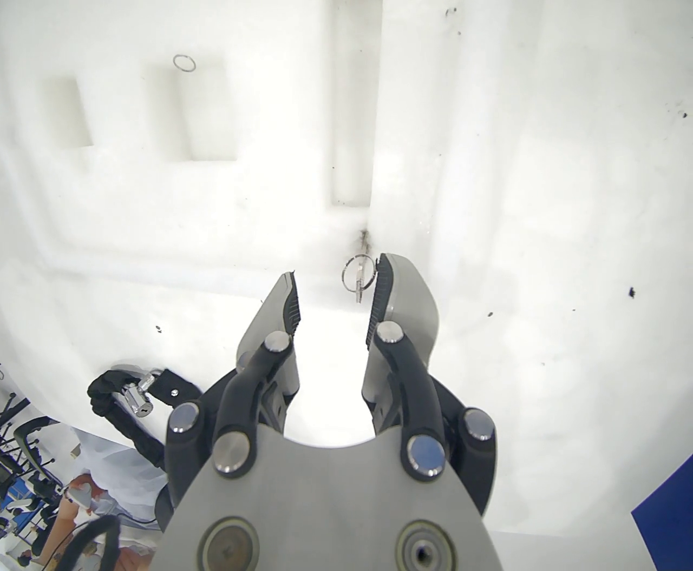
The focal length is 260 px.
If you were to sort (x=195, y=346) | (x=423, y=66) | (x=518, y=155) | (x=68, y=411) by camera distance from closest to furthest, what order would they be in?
(x=423, y=66) < (x=518, y=155) < (x=195, y=346) < (x=68, y=411)

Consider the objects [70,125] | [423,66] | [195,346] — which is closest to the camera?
[423,66]

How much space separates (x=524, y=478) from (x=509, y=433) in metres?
0.08

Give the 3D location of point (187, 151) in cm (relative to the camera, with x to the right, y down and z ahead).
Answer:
(-9.1, -7.7, 15.4)

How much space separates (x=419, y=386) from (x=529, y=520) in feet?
1.33

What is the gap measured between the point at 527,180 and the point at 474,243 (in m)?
0.04

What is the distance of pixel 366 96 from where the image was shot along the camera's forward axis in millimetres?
126

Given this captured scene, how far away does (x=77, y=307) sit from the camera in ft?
0.93

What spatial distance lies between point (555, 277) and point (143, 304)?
0.35 meters

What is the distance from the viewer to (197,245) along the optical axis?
0.19 metres

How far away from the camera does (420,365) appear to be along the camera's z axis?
0.258 ft

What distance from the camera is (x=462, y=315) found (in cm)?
18.6

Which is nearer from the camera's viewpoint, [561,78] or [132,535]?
[561,78]

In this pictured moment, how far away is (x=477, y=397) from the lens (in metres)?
0.22

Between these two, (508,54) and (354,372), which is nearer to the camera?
(508,54)

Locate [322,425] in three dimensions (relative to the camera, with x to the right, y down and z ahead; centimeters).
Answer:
(-1.6, 16.3, 28.2)

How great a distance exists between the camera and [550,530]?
288 mm

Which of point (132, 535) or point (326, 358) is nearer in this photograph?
point (326, 358)

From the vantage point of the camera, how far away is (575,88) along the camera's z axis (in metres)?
0.12

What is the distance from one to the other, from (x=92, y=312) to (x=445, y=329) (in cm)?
36.7

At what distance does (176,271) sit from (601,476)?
0.46m

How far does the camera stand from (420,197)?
14.6 cm

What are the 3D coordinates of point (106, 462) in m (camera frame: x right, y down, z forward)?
(-0.463, 0.371, 0.483)
